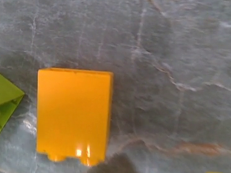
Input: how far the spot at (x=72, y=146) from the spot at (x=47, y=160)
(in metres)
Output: approx. 0.029 m
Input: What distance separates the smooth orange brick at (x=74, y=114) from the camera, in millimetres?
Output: approx. 102 mm
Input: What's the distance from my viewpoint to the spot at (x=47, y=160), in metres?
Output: approx. 0.124 m
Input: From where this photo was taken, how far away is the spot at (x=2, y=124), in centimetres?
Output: approx. 11.9 cm
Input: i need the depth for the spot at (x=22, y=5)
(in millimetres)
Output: approx. 113 mm
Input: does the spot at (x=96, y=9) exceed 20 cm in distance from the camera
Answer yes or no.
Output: no
